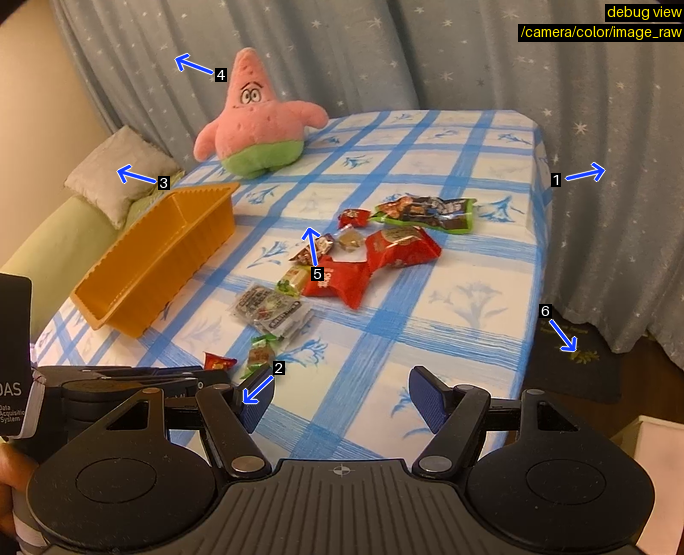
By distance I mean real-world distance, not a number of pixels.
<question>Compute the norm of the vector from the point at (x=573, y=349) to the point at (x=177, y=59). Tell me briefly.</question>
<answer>About 165.1 cm apart.</answer>
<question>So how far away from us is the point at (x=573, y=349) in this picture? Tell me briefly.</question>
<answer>The camera is 84.6 cm from the point at (x=573, y=349).</answer>
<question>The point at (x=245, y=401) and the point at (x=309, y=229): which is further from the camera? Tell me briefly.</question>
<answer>The point at (x=309, y=229) is further away.</answer>
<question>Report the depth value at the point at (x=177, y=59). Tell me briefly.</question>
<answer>Maybe 75.8 cm.</answer>
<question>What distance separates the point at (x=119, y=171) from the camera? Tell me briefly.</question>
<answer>106.1 cm or so.</answer>
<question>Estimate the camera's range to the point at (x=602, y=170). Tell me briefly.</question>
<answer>Maybe 51.2 cm.</answer>
